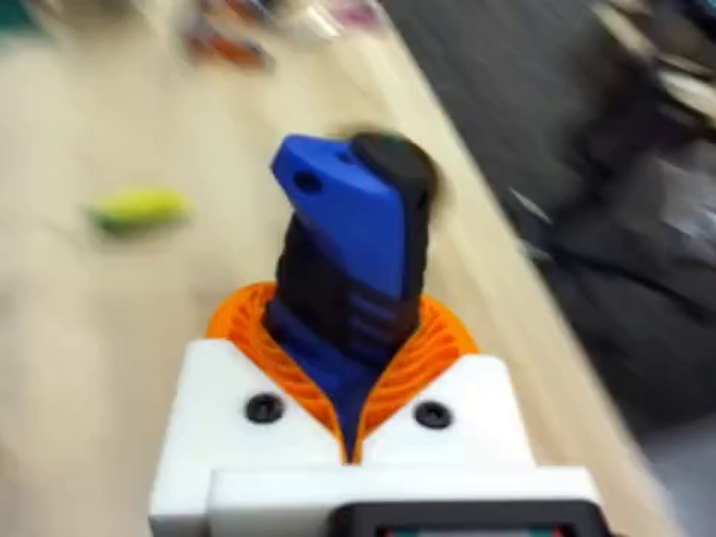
The camera is separated from the point at x=488, y=308 by 0.628 meters.
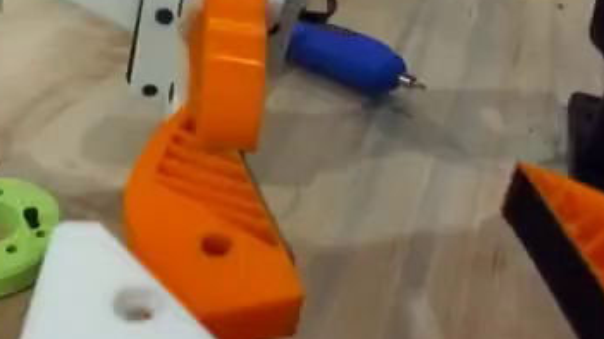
The camera is separated from the point at x=537, y=148 by 0.540 meters.
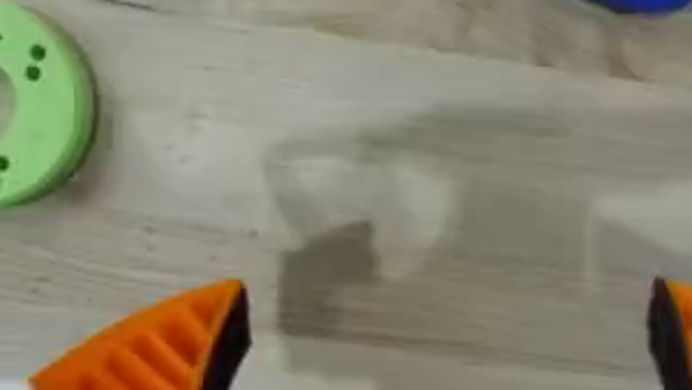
The camera is separated from the point at x=93, y=15 by 0.390 meters.
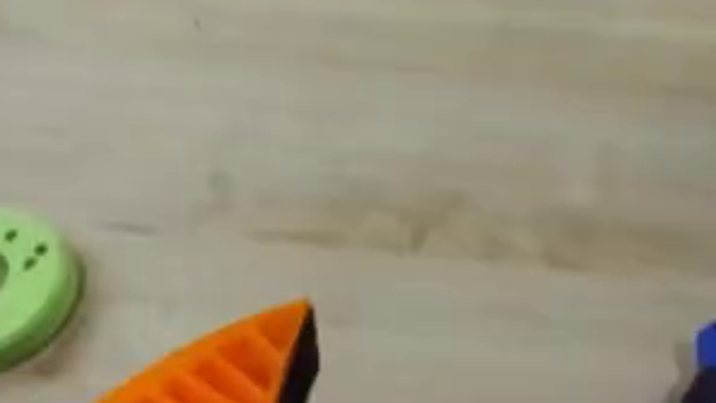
The camera is separated from the point at x=251, y=257 by 0.468 meters.
